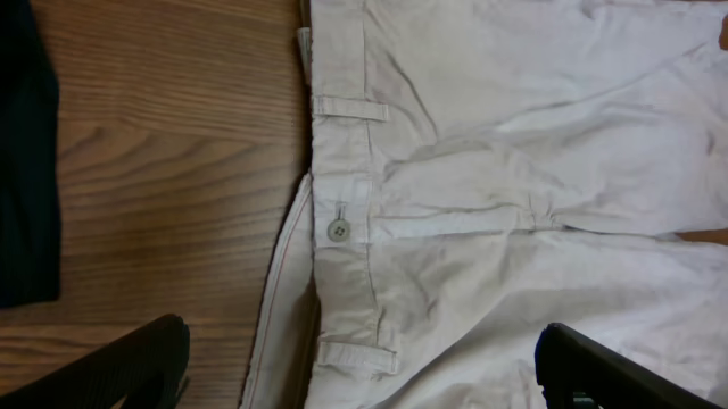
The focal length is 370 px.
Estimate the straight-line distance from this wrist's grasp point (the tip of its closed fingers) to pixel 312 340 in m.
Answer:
0.181

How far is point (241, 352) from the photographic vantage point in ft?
0.825

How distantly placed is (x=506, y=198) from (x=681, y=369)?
0.279m

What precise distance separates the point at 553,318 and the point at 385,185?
193 mm

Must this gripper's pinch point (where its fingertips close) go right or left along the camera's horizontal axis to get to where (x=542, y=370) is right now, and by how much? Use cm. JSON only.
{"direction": "right", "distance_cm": 4.6}

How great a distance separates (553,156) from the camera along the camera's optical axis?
1.118ft

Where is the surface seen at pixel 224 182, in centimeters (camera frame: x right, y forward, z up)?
(-9.7, 25.4, 1.6)

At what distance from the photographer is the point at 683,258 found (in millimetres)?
385

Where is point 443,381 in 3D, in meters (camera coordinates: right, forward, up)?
(0.059, 0.285, -0.136)

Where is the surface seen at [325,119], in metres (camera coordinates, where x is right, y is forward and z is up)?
(-0.029, 0.264, 0.061)

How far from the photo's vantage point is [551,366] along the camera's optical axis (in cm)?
8.9

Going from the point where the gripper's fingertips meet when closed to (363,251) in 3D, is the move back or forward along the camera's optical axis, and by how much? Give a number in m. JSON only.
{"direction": "forward", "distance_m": 0.176}

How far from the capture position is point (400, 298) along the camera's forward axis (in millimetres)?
271

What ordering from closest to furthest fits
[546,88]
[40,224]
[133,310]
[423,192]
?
1. [40,224]
2. [133,310]
3. [423,192]
4. [546,88]

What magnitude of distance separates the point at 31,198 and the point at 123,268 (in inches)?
2.46

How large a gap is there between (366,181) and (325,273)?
0.073 m

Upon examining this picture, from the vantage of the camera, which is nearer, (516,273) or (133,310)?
(133,310)

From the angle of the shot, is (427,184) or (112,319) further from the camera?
(427,184)

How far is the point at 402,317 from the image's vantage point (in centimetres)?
26.5

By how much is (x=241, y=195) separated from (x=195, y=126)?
5.6 centimetres

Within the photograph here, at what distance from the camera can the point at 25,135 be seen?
21.0cm

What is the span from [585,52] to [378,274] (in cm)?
30.2

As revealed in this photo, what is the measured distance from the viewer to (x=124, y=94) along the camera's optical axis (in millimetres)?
237

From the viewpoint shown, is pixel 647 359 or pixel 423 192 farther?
pixel 647 359

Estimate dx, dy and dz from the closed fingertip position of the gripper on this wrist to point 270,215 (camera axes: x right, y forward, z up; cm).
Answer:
(-6.7, 16.8, 2.7)

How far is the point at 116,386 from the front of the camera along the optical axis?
0.069 meters

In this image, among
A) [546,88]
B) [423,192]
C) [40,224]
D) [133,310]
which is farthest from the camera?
[546,88]
